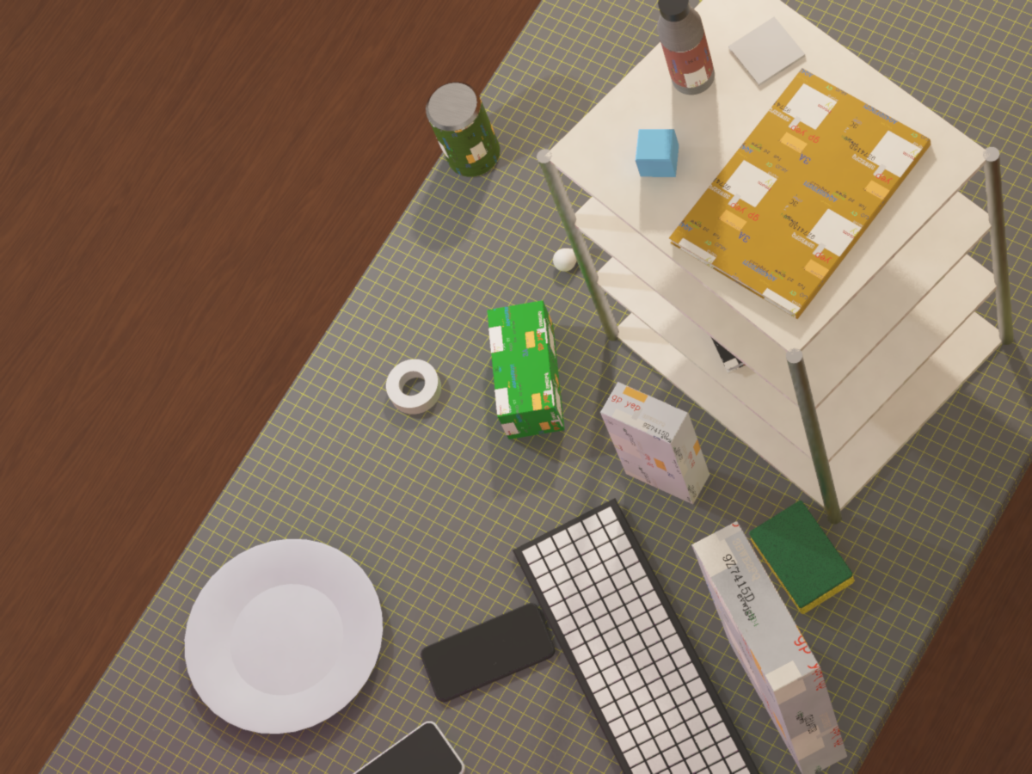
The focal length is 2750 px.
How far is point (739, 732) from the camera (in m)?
2.970
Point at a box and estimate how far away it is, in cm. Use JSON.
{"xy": [655, 442], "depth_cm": 295.4}
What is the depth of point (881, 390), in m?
2.939
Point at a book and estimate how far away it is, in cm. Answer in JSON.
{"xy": [800, 193], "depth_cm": 272.2}
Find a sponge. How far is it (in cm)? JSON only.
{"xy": [801, 556], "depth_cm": 301.0}
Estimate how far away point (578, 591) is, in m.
3.057
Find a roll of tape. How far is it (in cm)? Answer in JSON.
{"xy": [408, 373], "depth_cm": 321.0}
